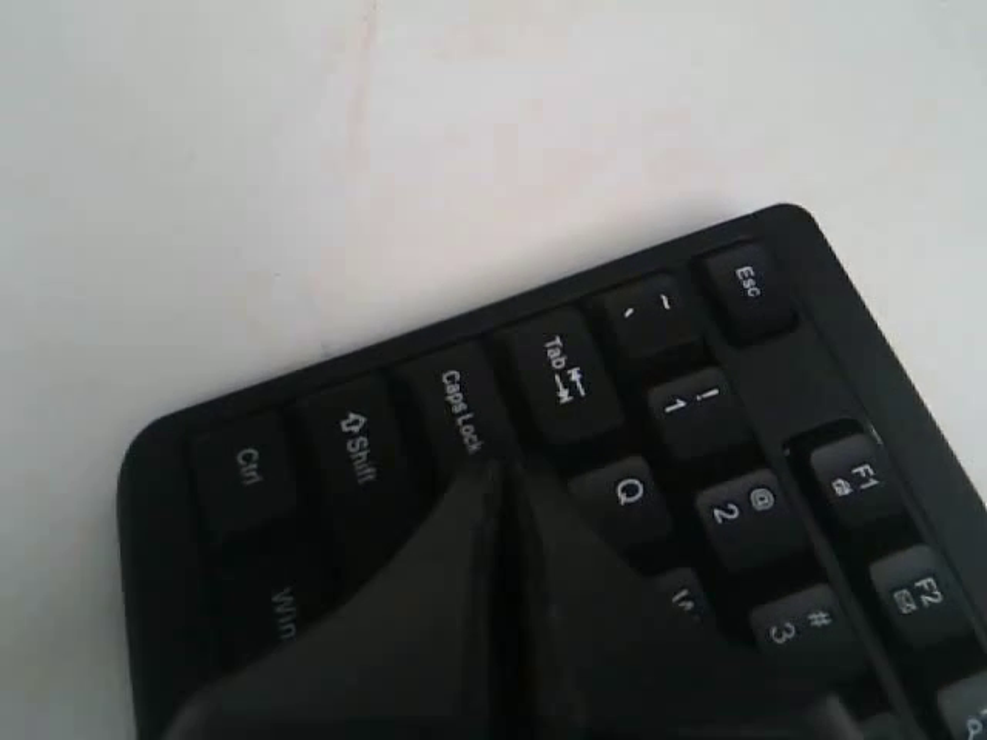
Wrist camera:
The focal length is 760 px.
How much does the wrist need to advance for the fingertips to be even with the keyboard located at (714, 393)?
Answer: ~2.0 cm
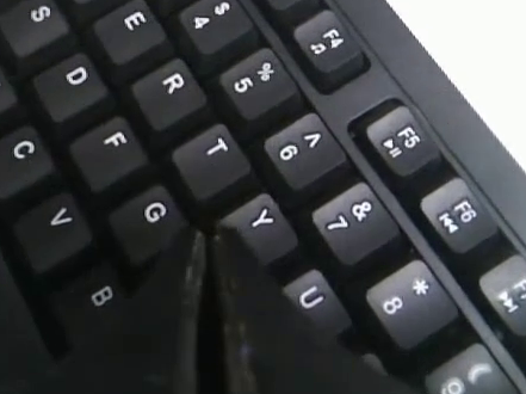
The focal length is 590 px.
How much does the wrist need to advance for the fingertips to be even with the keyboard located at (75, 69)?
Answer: ~3.7 cm
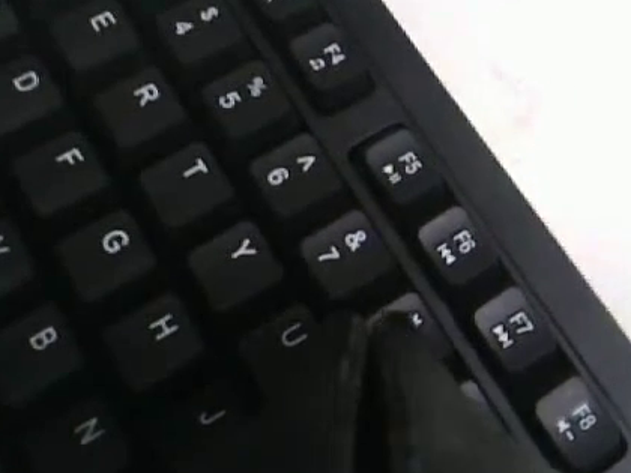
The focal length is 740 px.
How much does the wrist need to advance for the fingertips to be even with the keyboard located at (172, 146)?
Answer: ~4.1 cm
